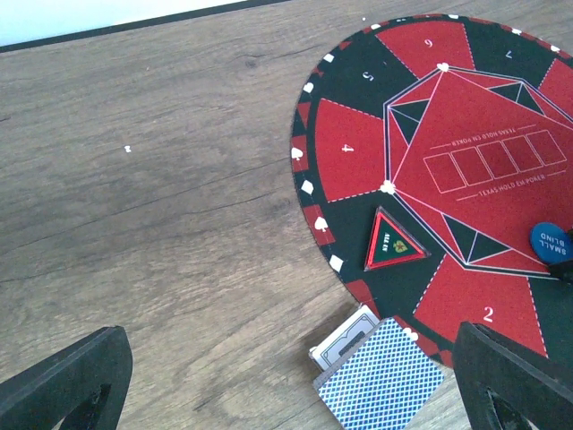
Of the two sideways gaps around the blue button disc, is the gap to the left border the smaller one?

No

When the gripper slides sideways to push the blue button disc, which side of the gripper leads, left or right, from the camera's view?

Right

